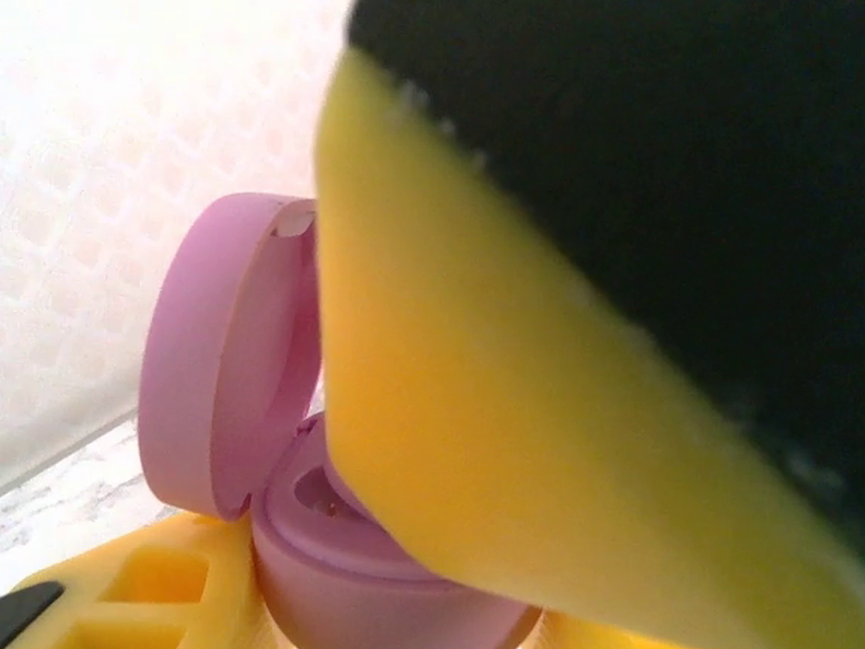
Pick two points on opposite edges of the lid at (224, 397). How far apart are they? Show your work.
Real size ≈ 3.7 cm
Endpoints: (204, 513), (262, 195)
Apparent size = √((262 − 204)² + (513 − 195)²) = 323 px
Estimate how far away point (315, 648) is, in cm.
6.7
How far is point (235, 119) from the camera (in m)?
0.587
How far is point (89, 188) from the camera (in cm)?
49.6
